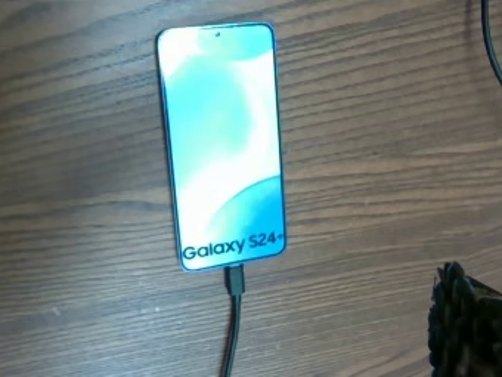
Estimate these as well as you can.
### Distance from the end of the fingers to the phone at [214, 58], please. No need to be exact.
22 cm

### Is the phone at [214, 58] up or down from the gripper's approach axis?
down

